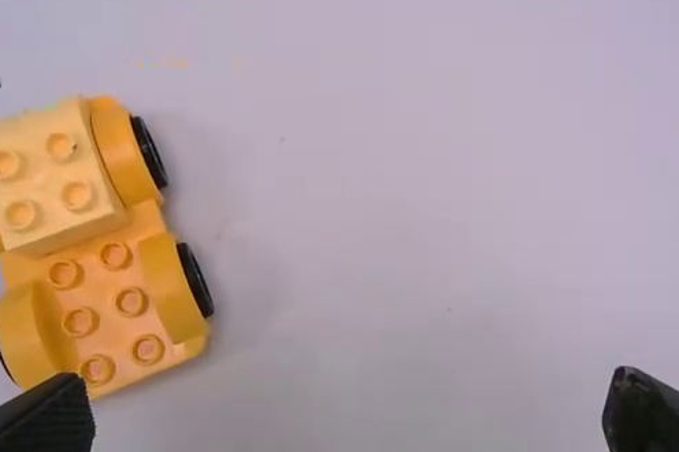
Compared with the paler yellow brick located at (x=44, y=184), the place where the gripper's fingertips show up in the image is lower.
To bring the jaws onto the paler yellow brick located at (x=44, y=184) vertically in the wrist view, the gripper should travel 1 cm up.
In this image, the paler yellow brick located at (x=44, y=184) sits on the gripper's left.
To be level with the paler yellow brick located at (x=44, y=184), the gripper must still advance 7 cm.
